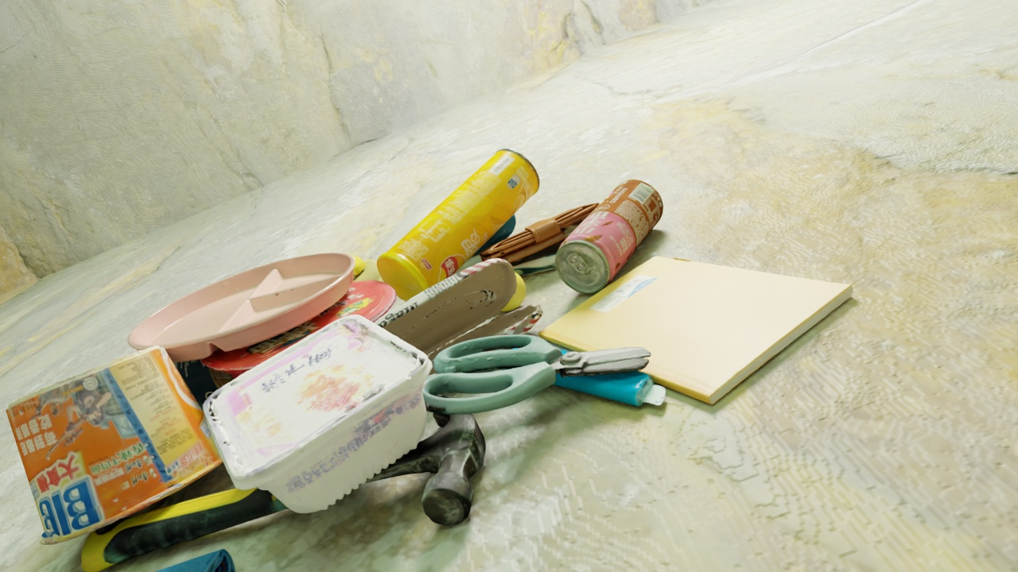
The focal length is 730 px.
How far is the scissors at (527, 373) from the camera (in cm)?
54.4
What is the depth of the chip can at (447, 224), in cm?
82.8
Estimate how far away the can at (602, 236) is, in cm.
71.4
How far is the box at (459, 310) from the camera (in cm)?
62.9
